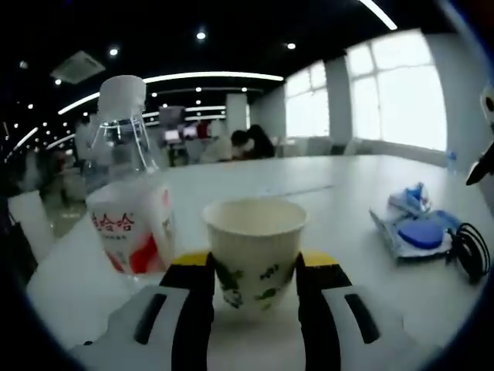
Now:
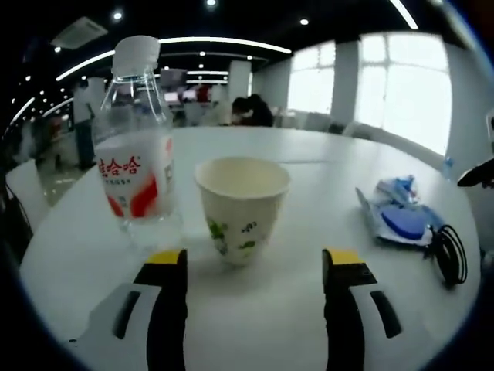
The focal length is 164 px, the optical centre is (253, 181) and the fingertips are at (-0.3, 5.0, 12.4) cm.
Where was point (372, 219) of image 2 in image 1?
[390, 240]
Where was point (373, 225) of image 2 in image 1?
[392, 246]
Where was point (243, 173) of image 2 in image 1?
[256, 213]
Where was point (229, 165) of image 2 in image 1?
[239, 207]
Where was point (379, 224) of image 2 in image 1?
[398, 244]
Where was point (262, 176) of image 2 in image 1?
[276, 214]
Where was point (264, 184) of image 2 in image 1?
[279, 221]
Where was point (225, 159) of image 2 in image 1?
[233, 201]
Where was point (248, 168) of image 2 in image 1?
[260, 208]
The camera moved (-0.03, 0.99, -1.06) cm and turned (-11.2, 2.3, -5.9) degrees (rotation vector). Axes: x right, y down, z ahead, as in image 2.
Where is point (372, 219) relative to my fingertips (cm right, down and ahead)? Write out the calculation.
Same point in image 1: (390, 240)
Lens distortion: too large to triangulate
Depth by eye ≈ 17.0 cm
Right of the camera ≈ 15.6 cm
Down from the camera ≈ 5.0 cm
From the fingertips = (right, down, depth) - fingertips = (15.6, 5.0, 17.0) - (-0.3, 5.0, 12.4) = (15.9, 0.0, 4.6) cm
Between the fingers? no
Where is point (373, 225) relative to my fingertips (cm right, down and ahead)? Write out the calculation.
Same point in image 1: (392, 246)
Lens distortion: too large to triangulate
Depth by eye ≈ 16.5 cm
Right of the camera ≈ 15.4 cm
Down from the camera ≈ 5.6 cm
From the fingertips = (right, down, depth) - fingertips = (15.4, 5.6, 16.5) - (-0.3, 5.0, 12.4) = (15.7, 0.6, 4.1) cm
Between the fingers? no
